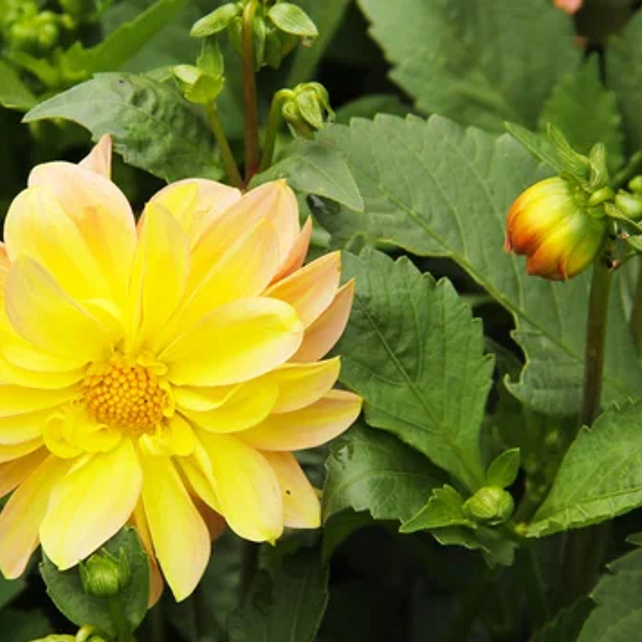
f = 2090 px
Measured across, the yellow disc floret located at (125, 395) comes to 2 cm.
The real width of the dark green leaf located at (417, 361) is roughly 3 cm.
